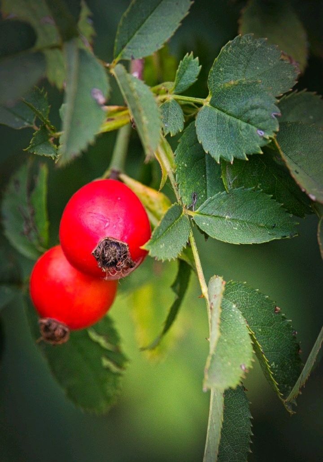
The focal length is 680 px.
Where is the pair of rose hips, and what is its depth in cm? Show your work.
Location: (88, 258)
Opposite edges: (46, 340), (127, 186)
Apparent size = √((127 - 46)² + (340 - 186)²) = 174 px
Actual size ≈ 2.6 cm
Depth = focal length · actual size / apparent size = 680 · 2.6 / 174 = 10.2 cm
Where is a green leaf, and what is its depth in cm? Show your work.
Location: (268, 335)
Opposite edges: (241, 283), (292, 385)
Apparent size = √((292 - 241)² + (385 - 283)²) = 114 px
Actual size ≈ 1.6 cm
Depth = focal length · actual size / apparent size = 680 · 1.6 / 114 = 9.5 cm
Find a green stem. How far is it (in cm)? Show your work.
Location: (119, 150)
Opposite edges: (106, 177), (128, 123)
Apparent size = √((128 - 106)² + (177 - 123)²) = 58 px
Actual size ≈ 1.1 cm
Depth = focal length · actual size / apparent size = 680 · 1.1 / 58 = 12.9 cm
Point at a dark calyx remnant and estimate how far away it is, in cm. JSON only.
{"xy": [113, 257], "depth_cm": 9.5}
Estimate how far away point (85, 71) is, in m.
0.08
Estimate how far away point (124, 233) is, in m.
0.10
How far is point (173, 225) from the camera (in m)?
0.09
